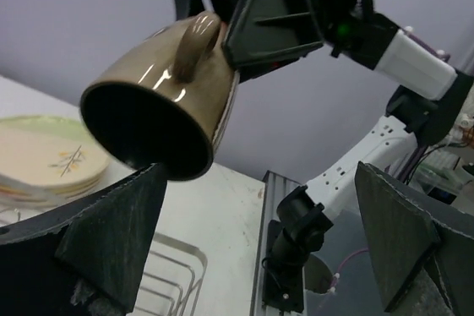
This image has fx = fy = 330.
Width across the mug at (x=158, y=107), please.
78 mm.
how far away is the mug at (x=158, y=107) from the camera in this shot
187 mm.
